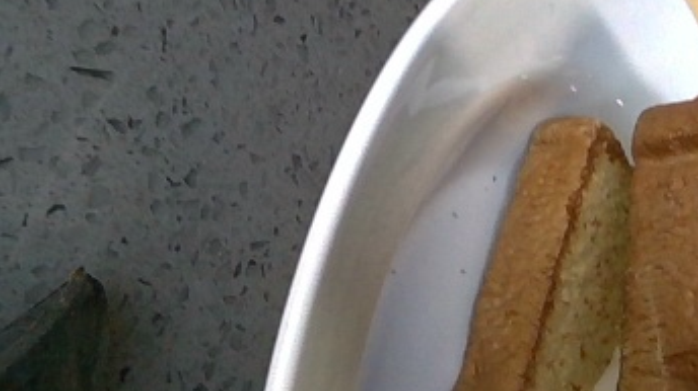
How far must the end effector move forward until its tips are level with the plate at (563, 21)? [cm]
Around 6.6cm
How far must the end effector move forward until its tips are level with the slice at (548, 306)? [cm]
Around 4.2cm
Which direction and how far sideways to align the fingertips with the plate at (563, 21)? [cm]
Right: 3.1cm
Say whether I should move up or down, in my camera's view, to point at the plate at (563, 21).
Up
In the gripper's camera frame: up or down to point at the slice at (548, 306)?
Down
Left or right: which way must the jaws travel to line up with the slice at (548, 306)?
Right
